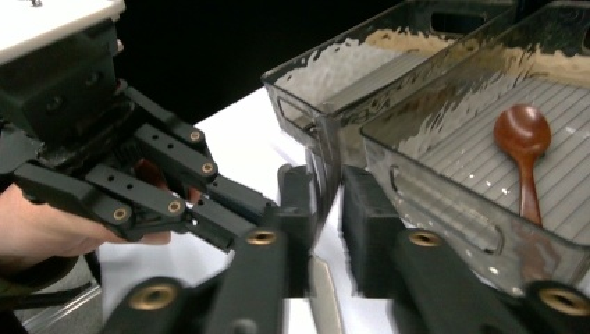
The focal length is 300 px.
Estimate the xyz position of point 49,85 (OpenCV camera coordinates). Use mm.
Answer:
(-104, -35, 128)

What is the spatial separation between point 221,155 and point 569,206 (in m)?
0.362

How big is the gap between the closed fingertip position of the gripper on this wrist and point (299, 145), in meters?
0.267

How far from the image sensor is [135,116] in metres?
0.167

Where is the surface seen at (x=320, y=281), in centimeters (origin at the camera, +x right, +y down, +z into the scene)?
(2.0, 8.8, 23.1)

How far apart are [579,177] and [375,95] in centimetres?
17.0

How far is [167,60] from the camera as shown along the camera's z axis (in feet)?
2.305

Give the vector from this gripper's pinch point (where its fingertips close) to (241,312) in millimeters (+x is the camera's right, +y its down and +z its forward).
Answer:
(-17, 17, -64)

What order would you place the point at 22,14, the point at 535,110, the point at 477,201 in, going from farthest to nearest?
the point at 535,110, the point at 477,201, the point at 22,14

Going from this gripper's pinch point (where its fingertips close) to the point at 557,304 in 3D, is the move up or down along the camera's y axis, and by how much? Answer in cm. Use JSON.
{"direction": "down", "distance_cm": 1.9}

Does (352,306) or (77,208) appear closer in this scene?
(77,208)

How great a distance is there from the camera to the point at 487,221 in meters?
0.169

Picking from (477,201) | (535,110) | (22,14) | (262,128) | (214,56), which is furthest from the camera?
(214,56)

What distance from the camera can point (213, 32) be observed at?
2.424 feet

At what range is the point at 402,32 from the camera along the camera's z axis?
0.456 meters

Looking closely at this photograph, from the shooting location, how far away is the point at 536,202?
8.52 inches

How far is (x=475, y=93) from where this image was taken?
0.303 m

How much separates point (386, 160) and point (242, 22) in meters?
0.689

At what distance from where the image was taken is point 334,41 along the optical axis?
1.322ft

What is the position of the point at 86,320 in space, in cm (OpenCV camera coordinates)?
(-78.9, 58.5, 114.1)

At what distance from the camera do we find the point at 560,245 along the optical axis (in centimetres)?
13.7

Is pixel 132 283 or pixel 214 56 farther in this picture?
pixel 214 56

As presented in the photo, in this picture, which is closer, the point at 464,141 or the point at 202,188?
the point at 202,188

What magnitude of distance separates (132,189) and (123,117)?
0.045 meters

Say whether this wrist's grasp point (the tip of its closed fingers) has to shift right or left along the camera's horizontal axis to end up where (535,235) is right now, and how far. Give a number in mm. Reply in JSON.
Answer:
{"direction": "right", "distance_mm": 108}

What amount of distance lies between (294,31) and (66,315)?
1357 mm

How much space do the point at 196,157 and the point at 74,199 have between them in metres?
0.057
